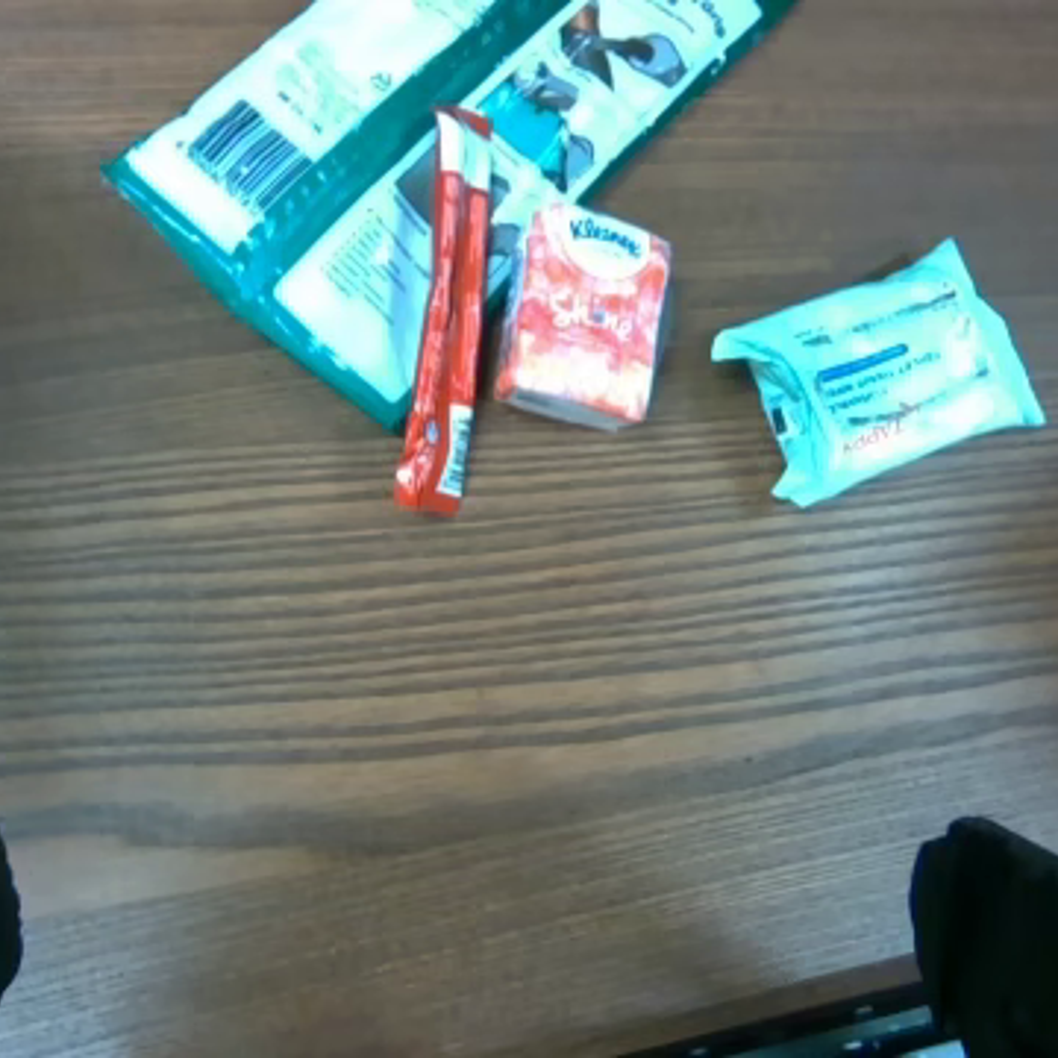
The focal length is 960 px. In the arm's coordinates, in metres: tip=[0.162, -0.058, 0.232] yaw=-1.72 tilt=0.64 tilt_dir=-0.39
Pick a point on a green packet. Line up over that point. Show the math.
Green packet: pixel (277, 180)
Going straight down, the gripper lands at: (352, 736)
Gap right in the image ≈ -0.033 m
Gap up in the image ≈ 0.198 m
Image right, in the arm's axes = (cos(yaw), sin(yaw)) = (cos(-1.72), sin(-1.72)) = (-0.149, -0.989)
Image up, in the arm's axes = (-sin(yaw), cos(yaw)) = (0.989, -0.149)
Move = gap right × image right + gap up × image up = -0.033 × (-0.149, -0.989) + 0.198 × (0.989, -0.149) = (0.201, 0.003) m
New position = tip + move = (0.162, -0.058) + (0.201, 0.003) = (0.363, -0.055) m
Length of the move = √(0.201² + 0.003²) = 0.201 m
Lined up to begin with (within 0.02 m)? 0.201 ≥ 0.02, so no
